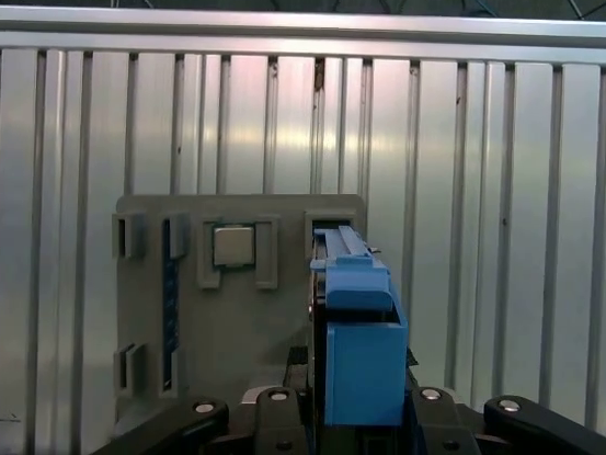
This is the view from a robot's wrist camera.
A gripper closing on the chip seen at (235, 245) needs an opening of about 1.2 in.
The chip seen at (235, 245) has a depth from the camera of 13.8 in.
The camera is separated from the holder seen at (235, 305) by 14.2 in.
